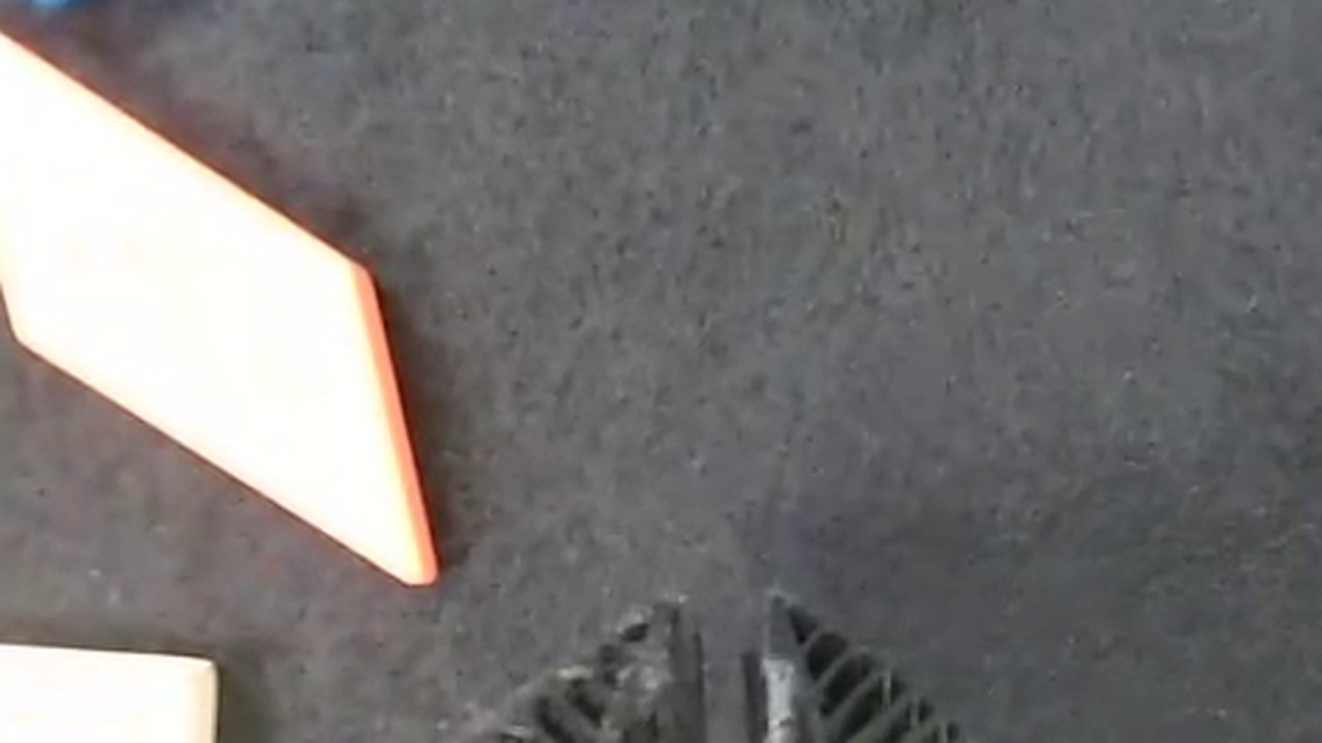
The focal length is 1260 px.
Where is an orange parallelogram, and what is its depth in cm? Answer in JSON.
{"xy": [160, 285], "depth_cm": 13.4}
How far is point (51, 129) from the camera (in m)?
0.132
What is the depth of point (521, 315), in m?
0.144
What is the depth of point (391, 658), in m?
0.146
